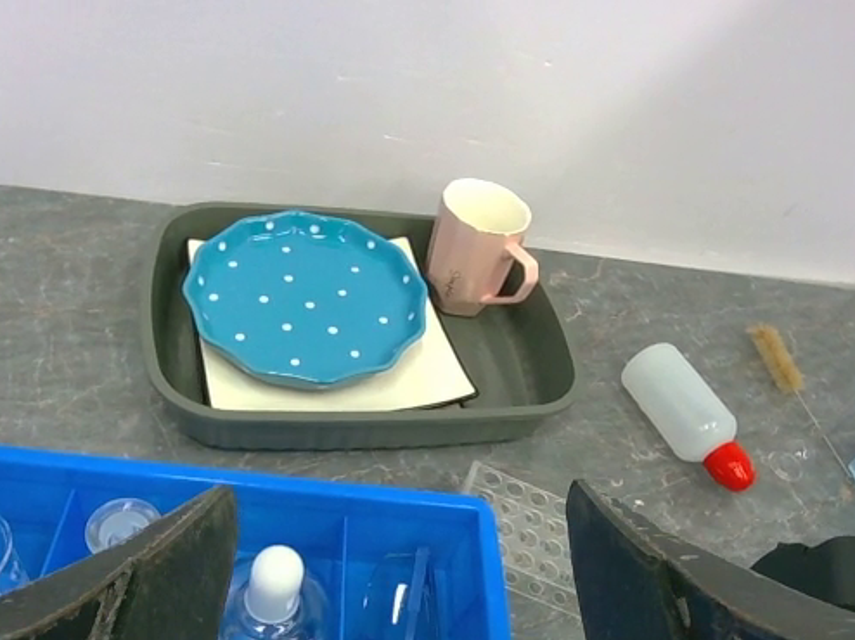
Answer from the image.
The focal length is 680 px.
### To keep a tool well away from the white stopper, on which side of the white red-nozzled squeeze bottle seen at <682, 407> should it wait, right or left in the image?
Right

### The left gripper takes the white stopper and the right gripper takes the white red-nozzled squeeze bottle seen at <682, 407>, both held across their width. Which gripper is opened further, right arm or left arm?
Right arm

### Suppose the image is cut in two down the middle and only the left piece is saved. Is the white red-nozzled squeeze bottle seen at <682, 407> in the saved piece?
No

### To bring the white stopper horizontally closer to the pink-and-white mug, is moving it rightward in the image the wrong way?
No

